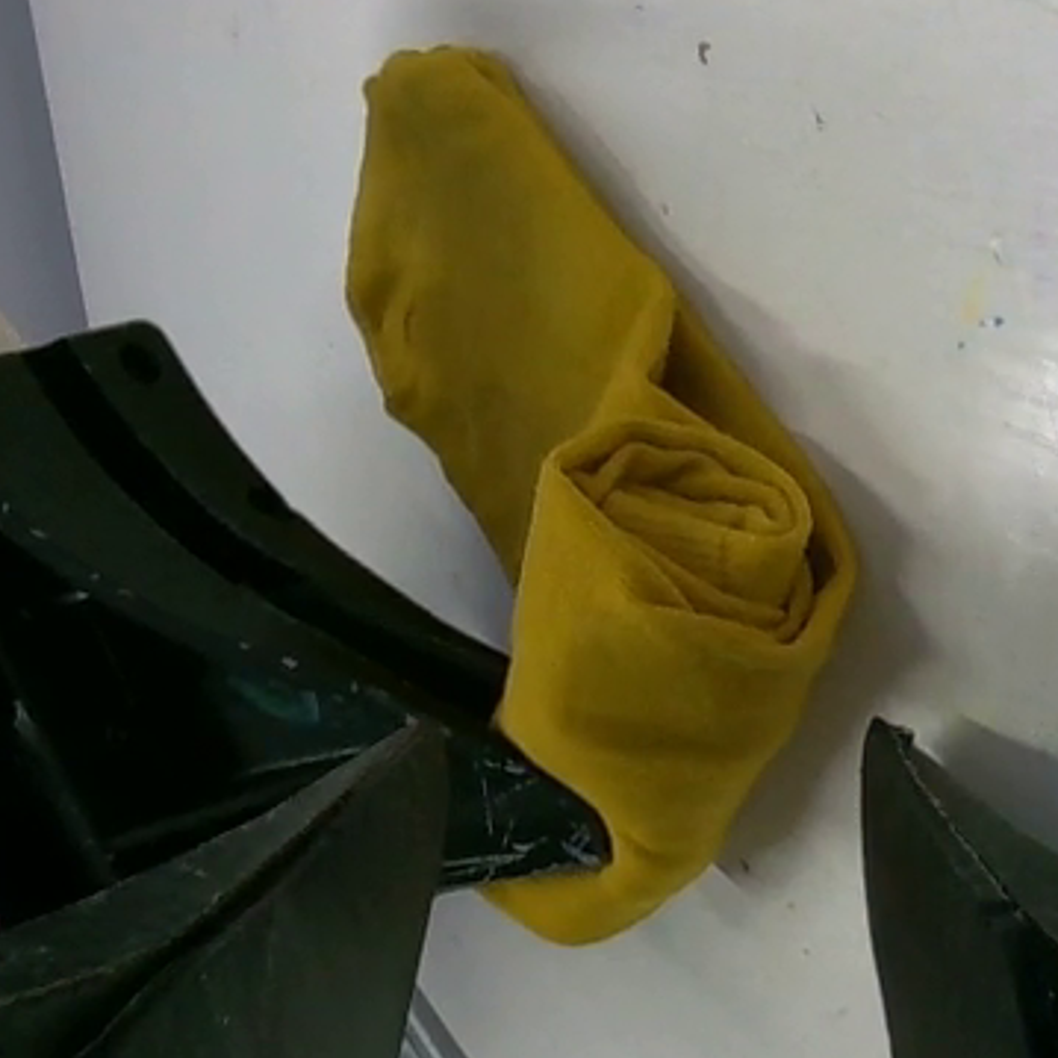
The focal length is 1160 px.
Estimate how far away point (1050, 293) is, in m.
0.122
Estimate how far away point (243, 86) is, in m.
0.313
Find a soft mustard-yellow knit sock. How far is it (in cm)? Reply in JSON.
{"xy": [670, 537], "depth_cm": 14.9}
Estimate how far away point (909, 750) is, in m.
0.133
